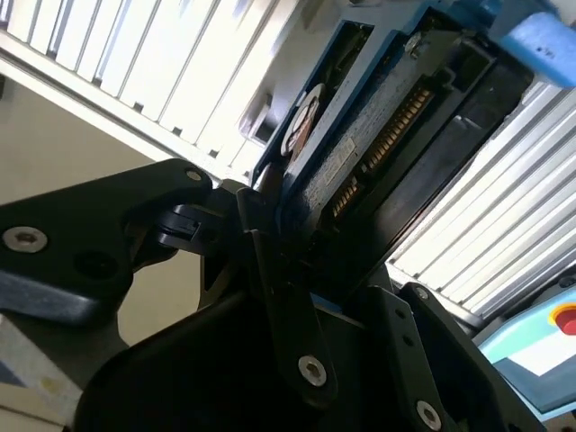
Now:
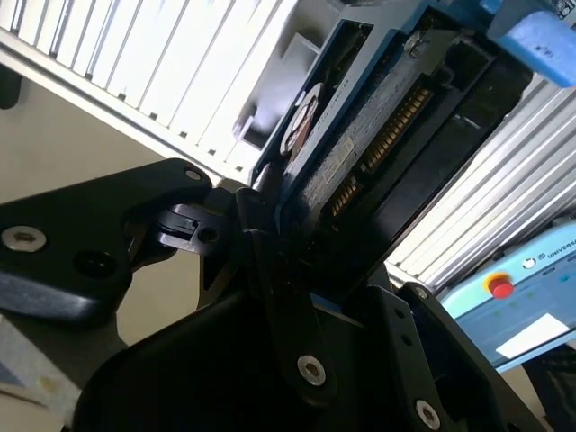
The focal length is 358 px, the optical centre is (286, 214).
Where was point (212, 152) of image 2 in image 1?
[214, 153]
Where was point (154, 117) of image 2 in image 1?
[139, 108]
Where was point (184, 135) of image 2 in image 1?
[179, 132]
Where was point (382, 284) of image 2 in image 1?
on the gripper
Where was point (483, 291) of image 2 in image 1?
[549, 324]
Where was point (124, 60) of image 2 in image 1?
[98, 34]
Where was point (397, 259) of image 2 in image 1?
[439, 284]
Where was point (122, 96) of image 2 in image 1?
[98, 82]
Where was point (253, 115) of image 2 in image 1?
[267, 106]
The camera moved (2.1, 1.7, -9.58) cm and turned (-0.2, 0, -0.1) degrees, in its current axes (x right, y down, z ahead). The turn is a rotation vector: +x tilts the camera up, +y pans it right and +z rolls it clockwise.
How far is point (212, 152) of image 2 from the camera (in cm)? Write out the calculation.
Match in image 1: (214, 153)
Lens distortion: small
Corrected for the turn = (214, 153) rotated by (0.2, 0, 0.1) degrees = (214, 152)
Shift in x = 214 - 212 = 2 px, too small to triangulate
Depth by eye ≈ 45.2 cm
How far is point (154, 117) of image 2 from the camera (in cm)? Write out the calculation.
Match in image 1: (139, 108)
Lens distortion: small
Corrected for the turn = (139, 108) rotated by (0.2, 0, 0.1) degrees = (139, 106)
Shift in x = 139 - 154 = -15 px
Pixels from centre = 139 - 286 = -147 px
Depth = (focal length × move right - pixels from centre × move ahead) / shift = (358 × 2.1 - (-147) × (-9.58)) / (-15) = (751.8 - 1408.26) / (-15) = -656.46 / (-15) = 43.8 cm
